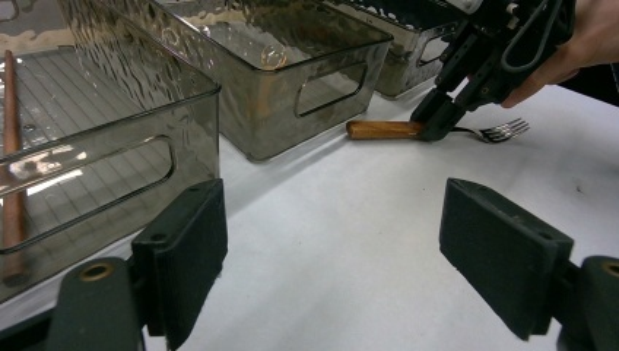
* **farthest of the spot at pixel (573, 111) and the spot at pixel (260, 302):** The spot at pixel (573, 111).
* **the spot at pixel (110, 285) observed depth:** 6 cm.
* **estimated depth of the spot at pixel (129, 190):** 20 cm.
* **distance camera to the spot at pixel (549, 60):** 25 cm.
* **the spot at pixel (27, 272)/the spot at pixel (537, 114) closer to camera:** The spot at pixel (27, 272).
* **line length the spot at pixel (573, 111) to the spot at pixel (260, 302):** 48 cm.
